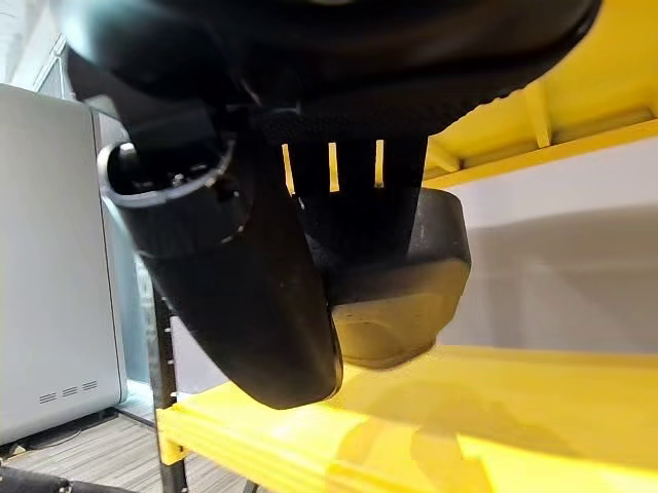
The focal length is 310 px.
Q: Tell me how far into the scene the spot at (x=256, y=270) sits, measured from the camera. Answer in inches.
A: Roughly 2.5 in from the viewpoint.
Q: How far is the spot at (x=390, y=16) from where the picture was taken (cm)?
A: Roughly 4.3 cm from the viewpoint.
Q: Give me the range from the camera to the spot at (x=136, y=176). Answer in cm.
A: The spot at (x=136, y=176) sits about 5.9 cm away.
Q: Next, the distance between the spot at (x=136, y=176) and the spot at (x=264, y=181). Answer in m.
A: Around 0.024 m.
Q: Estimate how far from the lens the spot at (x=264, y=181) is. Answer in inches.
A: Roughly 2.4 in.
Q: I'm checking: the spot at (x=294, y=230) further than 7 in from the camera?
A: No
